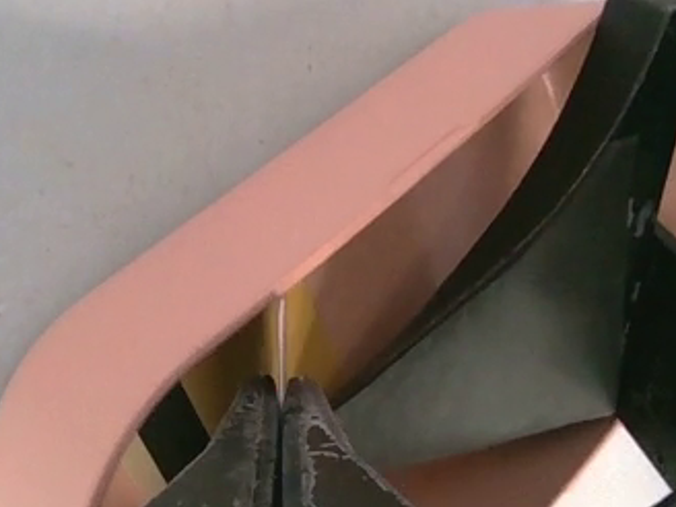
Question: If I drew a straight line from point column 118, row 341 to point column 456, row 134, how long would it be (cm)? Answer in JSON.
Answer: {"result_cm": 7.3}

Question: how far away is point column 137, row 122 from point column 145, row 322
Give it in cm. Answer in JSON.
Answer: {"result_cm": 4.2}

Question: Is point column 407, row 151 more in the foreground than point column 118, row 341? Answer in JSON.
Answer: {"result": false}

Question: Would you say point column 522, row 336 or point column 456, row 134 is farther from the camera? Answer in JSON.
Answer: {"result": "point column 522, row 336"}

Question: Guess how far point column 137, row 122 is from the lens. Give it in cm. Answer in JSON.
Answer: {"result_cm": 16.2}

Question: What is the distance between the camera and point column 674, row 281 (cm)? Answer in JSON.
Answer: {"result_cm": 18.8}

